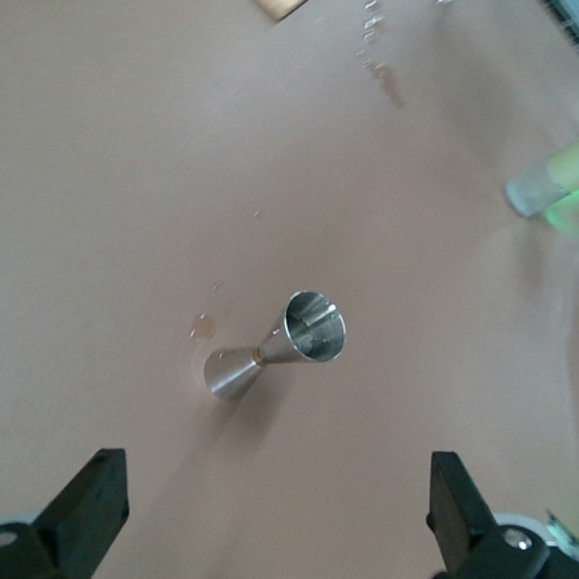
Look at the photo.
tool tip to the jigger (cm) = 17
